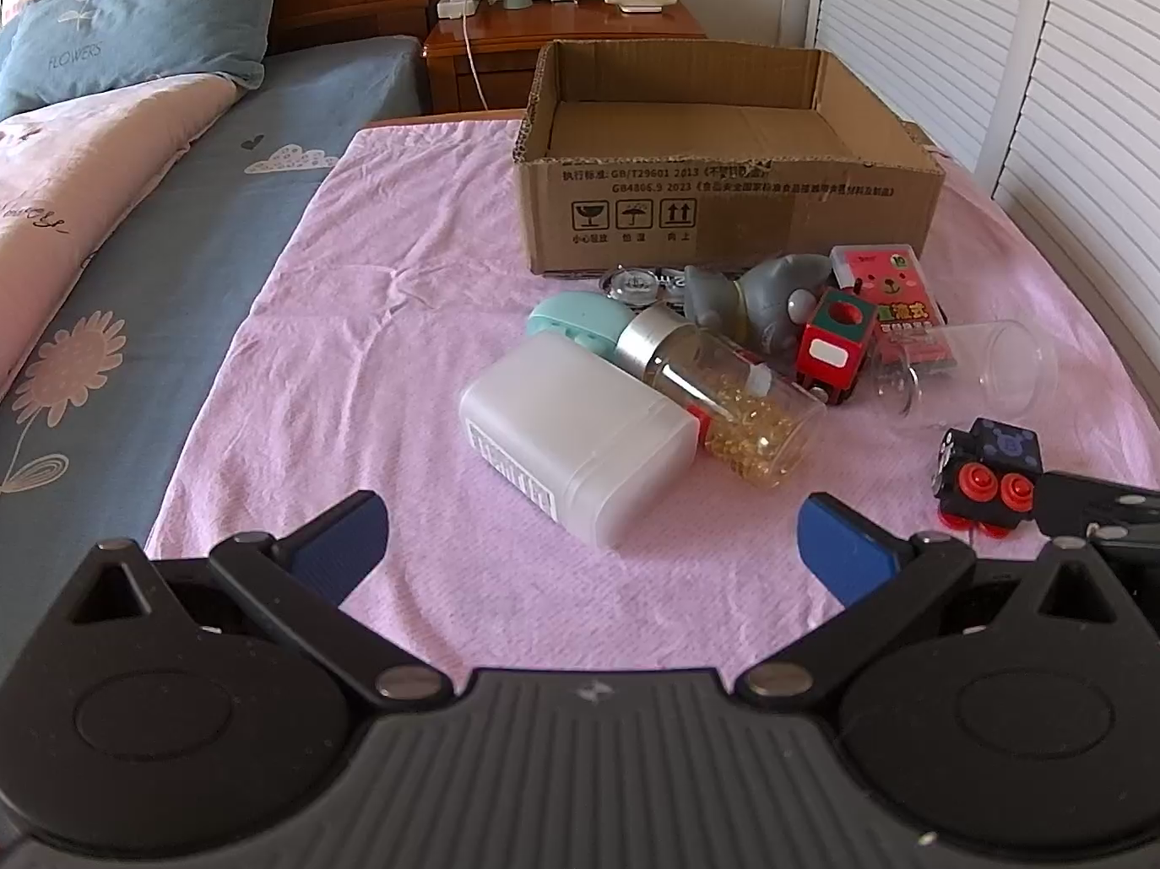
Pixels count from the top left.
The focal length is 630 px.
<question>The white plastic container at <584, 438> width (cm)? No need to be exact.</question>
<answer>About 9 centimeters, judging by the image.</answer>
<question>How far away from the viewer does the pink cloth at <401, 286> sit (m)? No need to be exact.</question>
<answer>It's 0.37 meters away.</answer>
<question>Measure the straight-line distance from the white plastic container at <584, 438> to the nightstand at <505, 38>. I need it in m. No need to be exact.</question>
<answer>approx 0.89 meters</answer>
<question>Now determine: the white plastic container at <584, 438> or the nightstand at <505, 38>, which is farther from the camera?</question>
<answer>The nightstand is deeper.</answer>
